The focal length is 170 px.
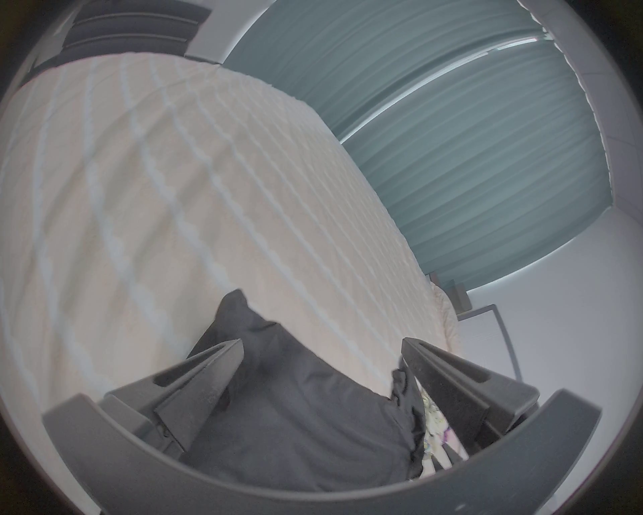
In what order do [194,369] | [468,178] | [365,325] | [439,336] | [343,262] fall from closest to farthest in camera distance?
[194,369], [365,325], [343,262], [439,336], [468,178]

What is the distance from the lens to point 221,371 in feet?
0.228

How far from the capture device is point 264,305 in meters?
0.193

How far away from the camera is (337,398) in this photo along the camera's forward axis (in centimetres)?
19.9

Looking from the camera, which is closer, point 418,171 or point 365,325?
point 365,325

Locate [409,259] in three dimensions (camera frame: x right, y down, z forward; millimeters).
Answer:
(507, 14, 930)

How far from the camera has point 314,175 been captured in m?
0.446

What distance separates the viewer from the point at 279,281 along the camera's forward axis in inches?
8.87

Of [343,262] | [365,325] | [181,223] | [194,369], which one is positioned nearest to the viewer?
[194,369]

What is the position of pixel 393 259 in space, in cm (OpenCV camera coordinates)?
(29.1, 0.8, 67.1)

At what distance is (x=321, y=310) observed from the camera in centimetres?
26.0

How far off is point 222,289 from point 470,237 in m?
1.710

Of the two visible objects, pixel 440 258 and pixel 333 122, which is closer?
pixel 333 122

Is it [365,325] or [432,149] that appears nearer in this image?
[365,325]

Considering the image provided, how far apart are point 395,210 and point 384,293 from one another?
1.072m

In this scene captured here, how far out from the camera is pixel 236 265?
0.618ft

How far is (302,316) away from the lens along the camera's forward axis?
228 mm

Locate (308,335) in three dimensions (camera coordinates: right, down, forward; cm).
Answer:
(-1.7, 10.5, 22.0)

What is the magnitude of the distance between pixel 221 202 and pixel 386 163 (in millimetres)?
1314

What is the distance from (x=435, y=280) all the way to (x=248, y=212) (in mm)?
1744

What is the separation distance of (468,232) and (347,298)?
147.5 centimetres

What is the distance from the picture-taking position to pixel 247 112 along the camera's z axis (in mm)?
336

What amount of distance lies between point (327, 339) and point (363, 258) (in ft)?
0.867
